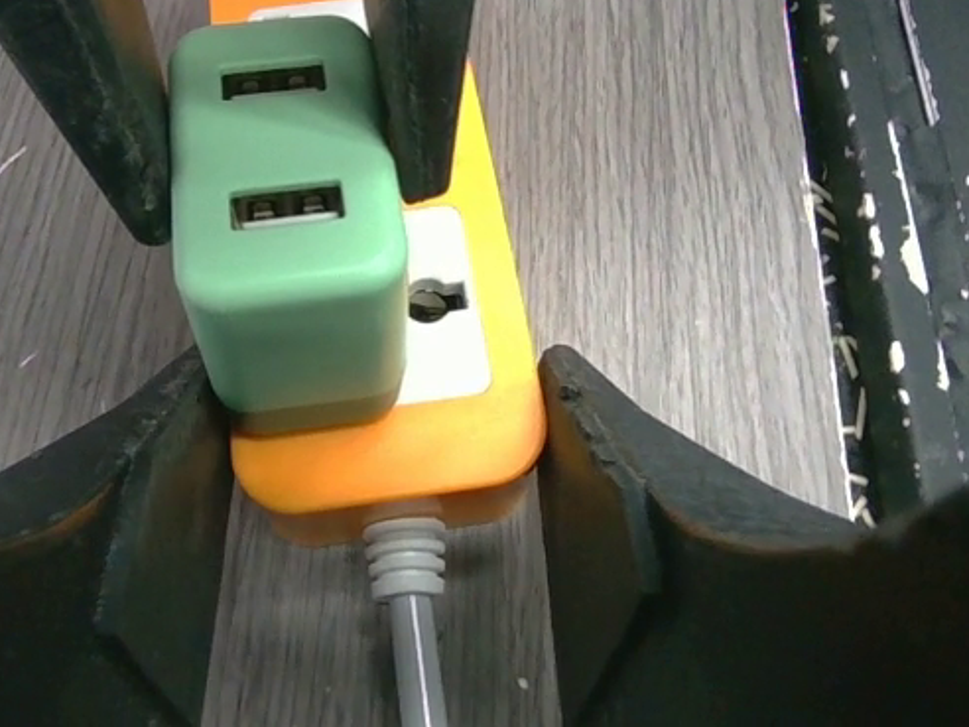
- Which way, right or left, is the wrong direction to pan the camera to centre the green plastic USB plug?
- right
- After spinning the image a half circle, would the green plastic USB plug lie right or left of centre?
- right
